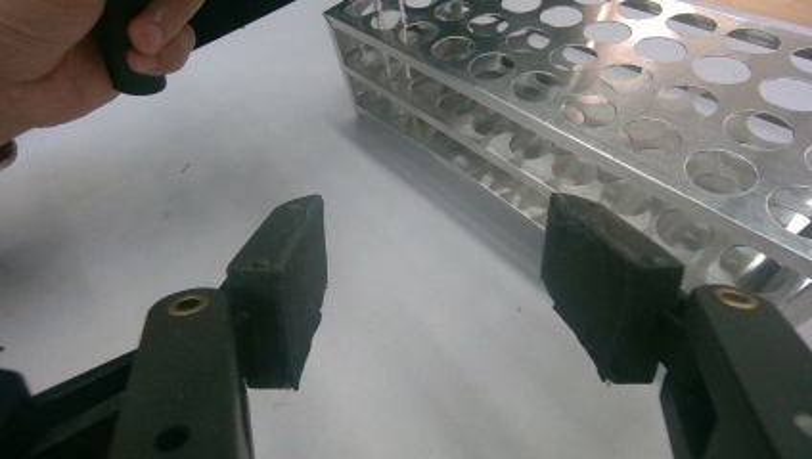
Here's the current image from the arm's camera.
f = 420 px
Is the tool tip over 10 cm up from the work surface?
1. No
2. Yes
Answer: 1
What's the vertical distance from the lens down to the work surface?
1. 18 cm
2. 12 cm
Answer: 1
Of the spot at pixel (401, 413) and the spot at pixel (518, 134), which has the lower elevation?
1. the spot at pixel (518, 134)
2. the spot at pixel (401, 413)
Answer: 2
